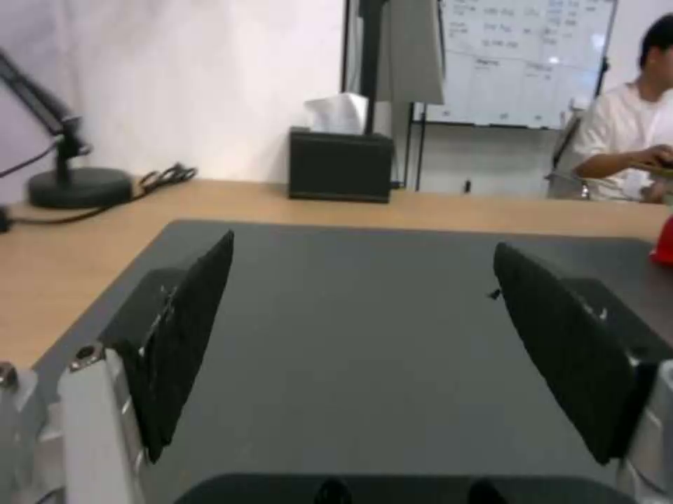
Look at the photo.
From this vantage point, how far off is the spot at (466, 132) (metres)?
about 3.029 metres

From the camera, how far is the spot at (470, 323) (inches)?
about 13.0 inches

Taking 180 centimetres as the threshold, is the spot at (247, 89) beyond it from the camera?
no

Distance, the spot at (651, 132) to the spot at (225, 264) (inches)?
about 91.8 inches

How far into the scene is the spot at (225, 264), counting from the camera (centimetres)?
about 12.2 centimetres

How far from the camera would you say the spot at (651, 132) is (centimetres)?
about 170.9 centimetres

